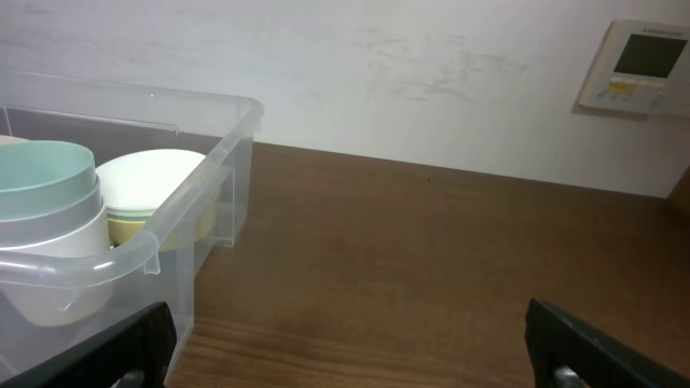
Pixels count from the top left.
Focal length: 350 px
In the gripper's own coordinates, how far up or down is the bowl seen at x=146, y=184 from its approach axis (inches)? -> Down by 3.0 in
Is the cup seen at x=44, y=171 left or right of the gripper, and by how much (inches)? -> Left by 8.4 in
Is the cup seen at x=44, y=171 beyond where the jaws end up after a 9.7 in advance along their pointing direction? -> No
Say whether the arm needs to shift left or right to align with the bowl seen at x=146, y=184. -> Left
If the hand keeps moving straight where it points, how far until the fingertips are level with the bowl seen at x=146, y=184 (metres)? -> 0.270 m
